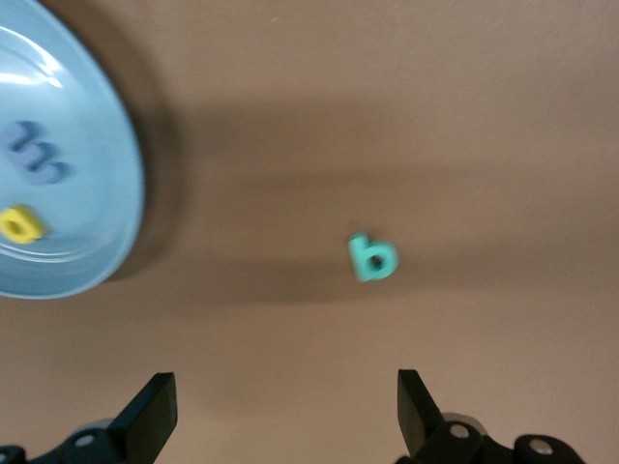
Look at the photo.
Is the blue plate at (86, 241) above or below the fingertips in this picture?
above
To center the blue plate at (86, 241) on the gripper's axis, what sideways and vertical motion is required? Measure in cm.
14.2 left; 5.1 up
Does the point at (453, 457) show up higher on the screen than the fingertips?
no
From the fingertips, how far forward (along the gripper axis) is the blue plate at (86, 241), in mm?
91
